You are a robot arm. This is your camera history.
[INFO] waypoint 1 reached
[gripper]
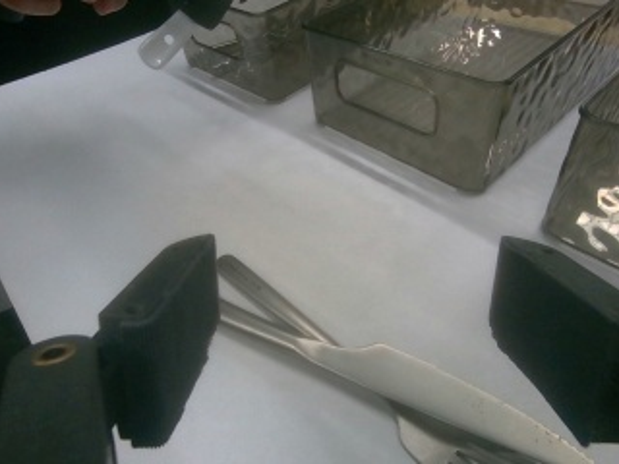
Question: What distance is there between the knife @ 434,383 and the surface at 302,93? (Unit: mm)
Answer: about 286mm

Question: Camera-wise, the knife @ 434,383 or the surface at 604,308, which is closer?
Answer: the surface at 604,308

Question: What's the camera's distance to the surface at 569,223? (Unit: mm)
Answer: about 217mm

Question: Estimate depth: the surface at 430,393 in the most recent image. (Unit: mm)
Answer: about 170mm

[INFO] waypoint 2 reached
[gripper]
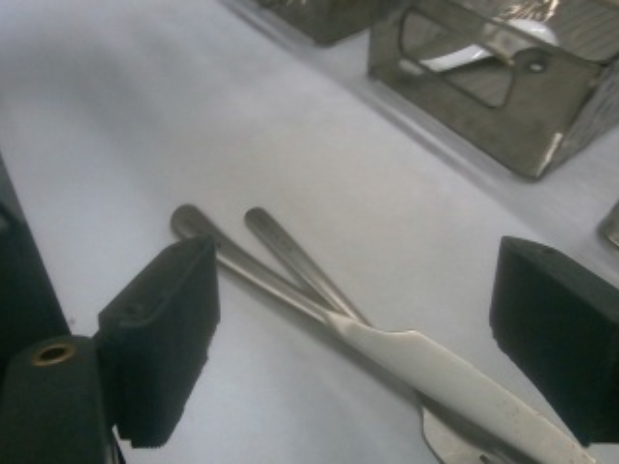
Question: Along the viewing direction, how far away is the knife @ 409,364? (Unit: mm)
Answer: about 170mm

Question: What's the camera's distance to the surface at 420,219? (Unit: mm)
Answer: about 229mm

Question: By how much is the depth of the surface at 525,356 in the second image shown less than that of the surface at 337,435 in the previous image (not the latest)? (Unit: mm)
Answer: 86mm

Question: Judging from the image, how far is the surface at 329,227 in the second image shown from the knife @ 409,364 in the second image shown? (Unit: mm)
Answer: about 86mm

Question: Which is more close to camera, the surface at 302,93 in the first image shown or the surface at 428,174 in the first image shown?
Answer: the surface at 428,174 in the first image shown

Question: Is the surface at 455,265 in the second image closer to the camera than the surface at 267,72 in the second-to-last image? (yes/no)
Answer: yes

